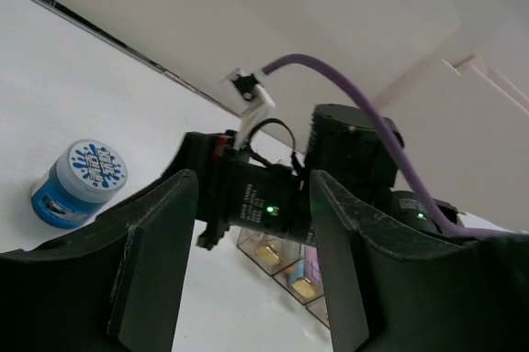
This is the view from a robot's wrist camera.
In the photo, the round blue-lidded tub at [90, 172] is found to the left of the gripper.
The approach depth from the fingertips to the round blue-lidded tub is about 4.0 inches.
